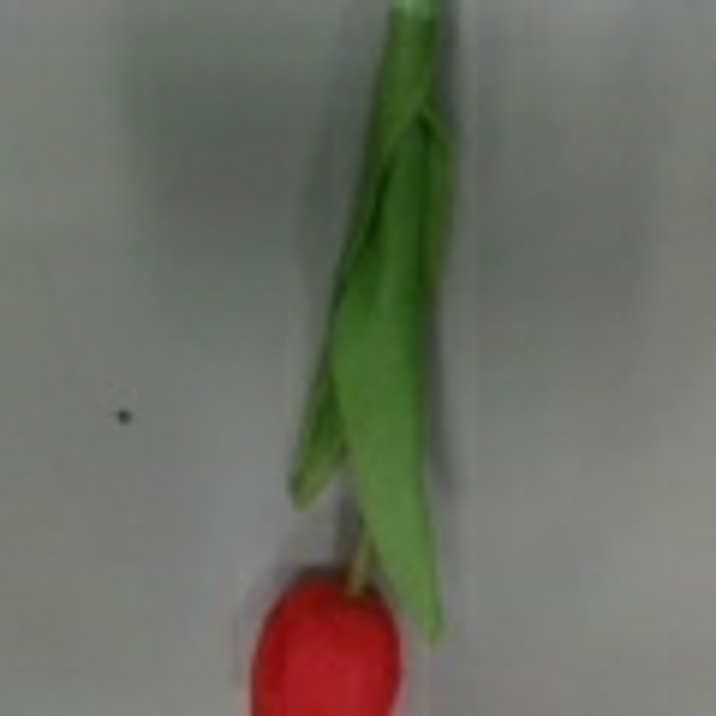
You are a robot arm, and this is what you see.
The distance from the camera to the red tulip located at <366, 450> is 18 cm.
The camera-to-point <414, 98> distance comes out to 15 cm.
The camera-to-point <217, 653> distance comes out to 23 cm.
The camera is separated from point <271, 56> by 17 cm.
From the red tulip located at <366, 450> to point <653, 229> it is 7 cm.
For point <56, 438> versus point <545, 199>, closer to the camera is point <545, 199>.
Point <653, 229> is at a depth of 17 cm.
